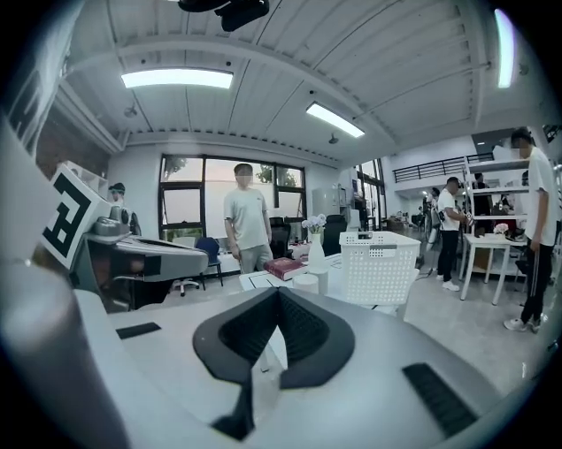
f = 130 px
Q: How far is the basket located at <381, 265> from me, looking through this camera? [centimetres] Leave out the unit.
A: 33.5
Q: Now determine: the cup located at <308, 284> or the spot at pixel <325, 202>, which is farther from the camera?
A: spot at pixel <325, 202>
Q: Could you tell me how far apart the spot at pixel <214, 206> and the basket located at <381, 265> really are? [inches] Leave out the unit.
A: 117.1
